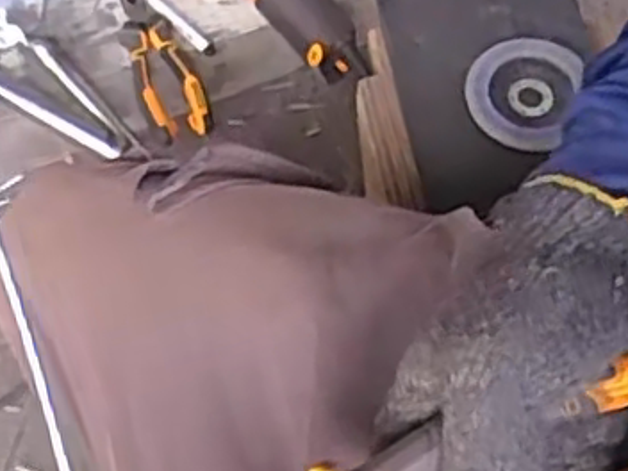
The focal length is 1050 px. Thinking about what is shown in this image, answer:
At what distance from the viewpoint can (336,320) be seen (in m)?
0.518

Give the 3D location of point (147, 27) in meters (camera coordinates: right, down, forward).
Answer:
(-0.151, -0.188, 0.934)

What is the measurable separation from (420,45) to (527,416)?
449 mm

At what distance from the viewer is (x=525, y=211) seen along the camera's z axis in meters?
0.378

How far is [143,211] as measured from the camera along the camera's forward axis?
585 mm

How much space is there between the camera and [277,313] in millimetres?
531

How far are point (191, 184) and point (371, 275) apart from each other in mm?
128

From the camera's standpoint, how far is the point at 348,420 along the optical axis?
19.76 inches

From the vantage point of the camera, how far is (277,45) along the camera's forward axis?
99.2 centimetres

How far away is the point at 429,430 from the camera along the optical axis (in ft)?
1.121

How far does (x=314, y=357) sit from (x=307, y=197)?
107 millimetres

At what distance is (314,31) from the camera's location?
991mm

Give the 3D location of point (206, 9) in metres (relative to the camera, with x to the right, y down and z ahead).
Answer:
(-0.102, -0.213, 0.977)

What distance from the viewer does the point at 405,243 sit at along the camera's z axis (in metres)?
0.534

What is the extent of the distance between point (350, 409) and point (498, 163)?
25.0 centimetres

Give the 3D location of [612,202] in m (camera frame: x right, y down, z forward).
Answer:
(0.104, -0.012, 0.374)
